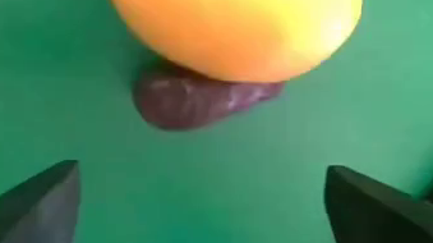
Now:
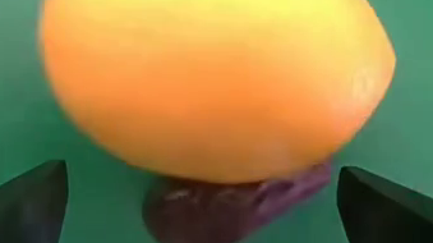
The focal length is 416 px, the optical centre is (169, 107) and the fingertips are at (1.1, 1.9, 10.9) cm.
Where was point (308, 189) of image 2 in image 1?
[263, 97]
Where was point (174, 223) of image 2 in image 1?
[164, 102]
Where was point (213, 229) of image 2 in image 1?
[191, 113]
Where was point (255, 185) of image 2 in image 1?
[228, 84]
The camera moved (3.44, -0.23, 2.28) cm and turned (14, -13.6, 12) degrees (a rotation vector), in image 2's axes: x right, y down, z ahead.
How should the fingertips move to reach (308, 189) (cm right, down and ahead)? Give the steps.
Match in image 1: (263, 97)
Lens distortion: small
With the camera's turn undone = (263, 97) rotated by (-14, 13.6, -12) degrees = (384, 171)
Disparity in x = 384 − 308 = 76 px
Pixels from centre = 384 − 169 = 215 px
Depth = (focal length × move right − pixels from centre × move ahead) / disparity = (416 × 3.44 − 215 × 2.28) / 76 = (1431.04 − 490.2) / 76 = 940.84 / 76 = 12.4 cm
Right of the camera = (x − centre x) × depth / focal length = (308 − 169) × 12.4 / 416 = 4.1 cm
Down from the camera = (y − centre y) × depth / focal length = (189 − 107) × 12.4 / 416 = 2.4 cm
Offset = (right, down, depth) − fingertips = (4.1, 2.4, 12.4) − (1.1, 1.9, 10.9) = (3.0, 0.5, 1.5) cm
Is that point where the fingertips would close? maybe
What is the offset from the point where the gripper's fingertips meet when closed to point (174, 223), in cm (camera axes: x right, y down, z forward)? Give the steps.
Match in image 1: (164, 102)
Lens distortion: small
With the camera's turn undone = (164, 102) rotated by (-14, 13.6, -12) degrees = (276, 197)
Disparity in x = 276 − 174 = 102 px
Pixels from centre = 276 − 169 = 107 px
Depth = (focal length × move right − pixels from centre × move ahead) / disparity = (416 × 3.44 − 107 × 2.28) / 102 = (1431.04 − 243.96) / 102 = 1187.08 / 102 = 11.6 cm
Right of the camera = (x − centre x) × depth / focal length = (174 − 169) × 11.6 / 416 = 0.1 cm
Down from the camera = (y − centre y) × depth / focal length = (223 − 107) × 11.6 / 416 = 3.2 cm
Offset = (right, down, depth) − fingertips = (0.1, 3.2, 11.6) − (1.1, 1.9, 10.9) = (-1.0, 1.3, 0.7) cm
Is that point where the fingertips would close? maybe
